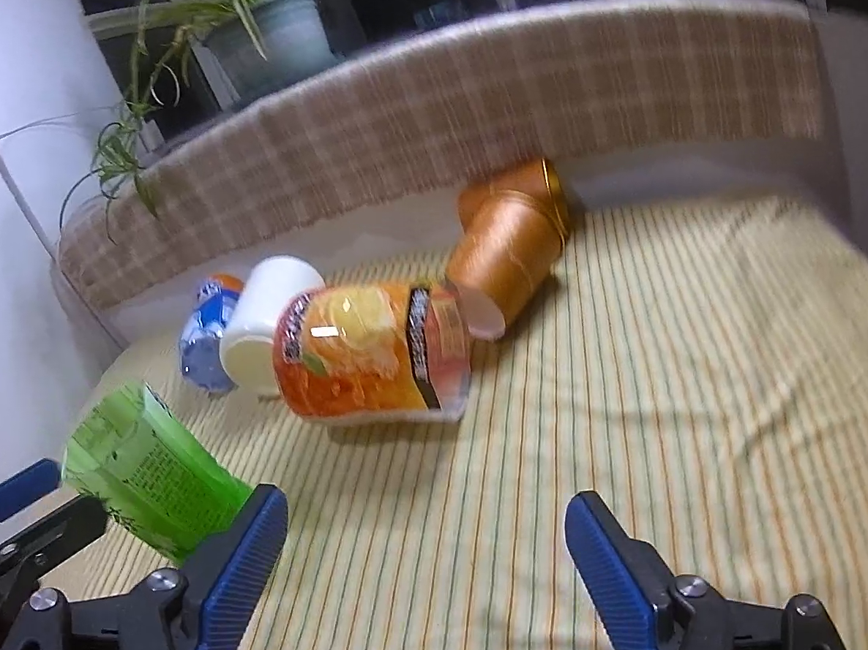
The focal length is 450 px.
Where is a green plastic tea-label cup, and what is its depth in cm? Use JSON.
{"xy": [130, 456], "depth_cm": 15.7}
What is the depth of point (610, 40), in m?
0.270
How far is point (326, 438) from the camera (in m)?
0.290
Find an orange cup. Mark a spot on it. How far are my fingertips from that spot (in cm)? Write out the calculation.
Where the fingertips would meet: at (424, 492), depth ~ 12.9 cm
Orange cup: at (509, 248), depth ~ 28.2 cm
Ahead = object depth - fingertip depth = 28.2 - 12.9 = 15.3 cm
Right of the fingertips ~ 5.6 cm
Down from the fingertips ~ -11.4 cm
Distance = sqrt(ahead**2 + right**2 + down**2) = sqrt(15.3**2 + 5.6**2 + (-11.4)**2) = 19.9 cm
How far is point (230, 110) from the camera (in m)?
0.447
